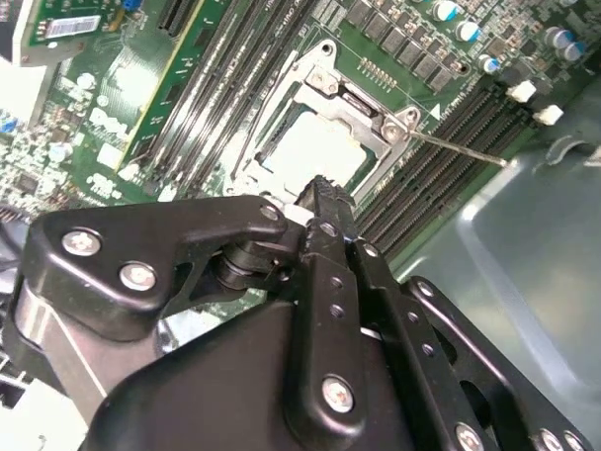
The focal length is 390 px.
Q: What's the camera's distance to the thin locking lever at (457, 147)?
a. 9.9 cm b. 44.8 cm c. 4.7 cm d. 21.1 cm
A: d. 21.1 cm
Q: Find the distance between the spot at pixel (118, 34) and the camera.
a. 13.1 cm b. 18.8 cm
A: b. 18.8 cm
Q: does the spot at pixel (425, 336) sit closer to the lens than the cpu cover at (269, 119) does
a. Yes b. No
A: a. Yes
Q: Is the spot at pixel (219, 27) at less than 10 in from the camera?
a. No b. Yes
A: b. Yes
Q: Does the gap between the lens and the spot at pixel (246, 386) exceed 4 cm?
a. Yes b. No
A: a. Yes
